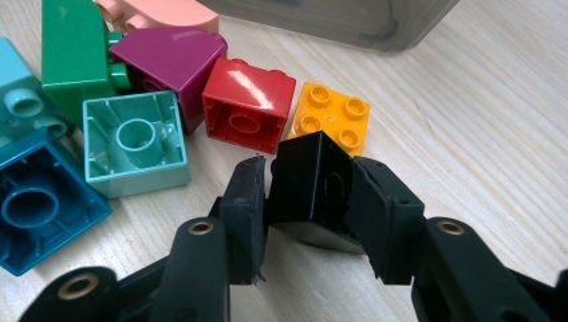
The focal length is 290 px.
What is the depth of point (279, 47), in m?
0.16
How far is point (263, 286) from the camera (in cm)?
11.0
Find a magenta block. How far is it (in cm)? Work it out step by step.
Position in the image: (170, 63)
Opposite edges: (151, 90), (201, 29)
Size in pixels = √((201 - 151)² + (90 - 29)²) = 79 px
Real size ≈ 3.2 cm
Depth = focal length × real size / size in pixels = 290 × 3.2 / 79 = 11.7 cm
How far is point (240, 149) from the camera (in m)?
0.13
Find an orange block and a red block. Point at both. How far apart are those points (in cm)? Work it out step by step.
Orange block: at (332, 124), depth ≈ 12.3 cm
Red block: at (249, 102), depth ≈ 10.5 cm
Difference across the image ≈ 3.3 cm
Depth difference = 12.3 - 10.5 = 1.8 cm
Straight-line distance = √(difference across the image² + depth difference²) = √(3.3² + 1.8²) = 3.8 cm
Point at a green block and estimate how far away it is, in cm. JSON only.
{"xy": [67, 47], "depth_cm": 10.2}
